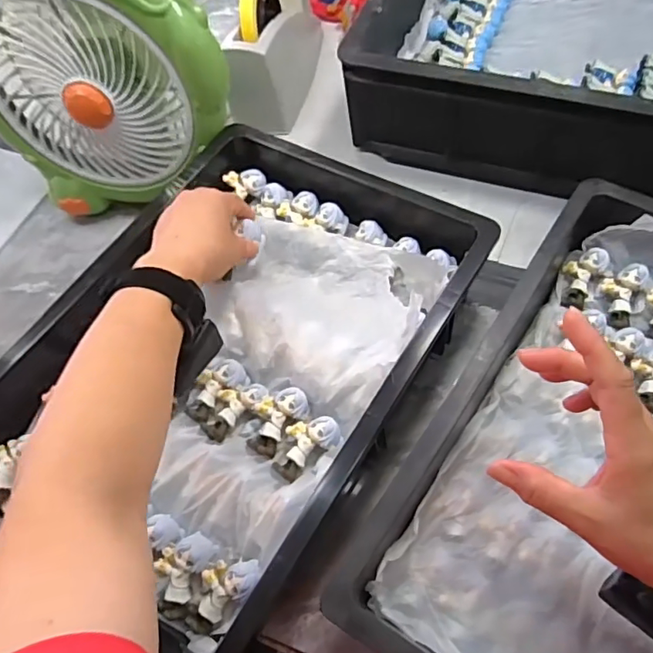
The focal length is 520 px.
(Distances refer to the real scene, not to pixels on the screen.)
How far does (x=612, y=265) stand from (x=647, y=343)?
0.091m

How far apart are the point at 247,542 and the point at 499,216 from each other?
1.448 ft

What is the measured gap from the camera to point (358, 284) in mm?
519

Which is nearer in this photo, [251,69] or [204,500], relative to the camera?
[204,500]

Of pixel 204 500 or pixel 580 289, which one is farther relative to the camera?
pixel 580 289

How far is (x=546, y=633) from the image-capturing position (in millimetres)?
332

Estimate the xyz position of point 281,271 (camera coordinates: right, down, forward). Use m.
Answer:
(-0.042, -0.051, 0.563)

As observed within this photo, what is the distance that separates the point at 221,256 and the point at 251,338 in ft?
0.268

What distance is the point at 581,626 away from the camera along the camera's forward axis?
328 mm

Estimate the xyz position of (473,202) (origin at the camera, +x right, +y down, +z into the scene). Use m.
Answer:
(0.174, -0.138, 0.619)

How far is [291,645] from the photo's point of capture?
390 millimetres

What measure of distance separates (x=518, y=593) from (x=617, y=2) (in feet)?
2.494

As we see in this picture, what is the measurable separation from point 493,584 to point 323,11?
788 millimetres

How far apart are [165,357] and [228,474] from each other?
11.6 centimetres

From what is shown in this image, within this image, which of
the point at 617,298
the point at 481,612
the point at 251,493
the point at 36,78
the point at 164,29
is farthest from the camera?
the point at 36,78

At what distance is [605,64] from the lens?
65.3 centimetres

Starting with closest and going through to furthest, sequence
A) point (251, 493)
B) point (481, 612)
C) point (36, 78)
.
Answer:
point (481, 612) < point (251, 493) < point (36, 78)

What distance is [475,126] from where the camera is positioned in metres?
0.588

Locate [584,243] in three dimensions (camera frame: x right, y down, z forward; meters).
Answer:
(0.257, -0.079, 0.507)

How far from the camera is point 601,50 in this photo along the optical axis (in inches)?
26.82

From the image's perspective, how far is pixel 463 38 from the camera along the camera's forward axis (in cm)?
72.0

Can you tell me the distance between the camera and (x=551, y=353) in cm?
28.5

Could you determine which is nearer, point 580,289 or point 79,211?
point 580,289
